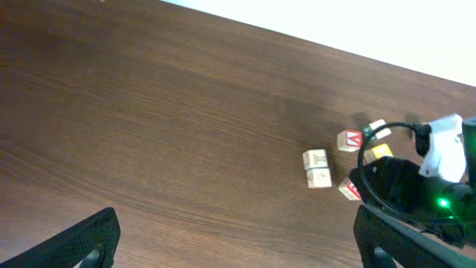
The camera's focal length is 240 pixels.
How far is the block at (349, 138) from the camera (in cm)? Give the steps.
Physical size ≈ 3.9 cm
Endpoints: (349, 129), (349, 151)
Size in pixels = 151 − 129 = 22 px
Depth = focal length × physical size ÷ size in pixels = 240 × 3.9 ÷ 22 = 42.5 cm
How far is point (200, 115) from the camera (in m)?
0.448
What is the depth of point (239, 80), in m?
0.478
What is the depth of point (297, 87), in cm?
48.4
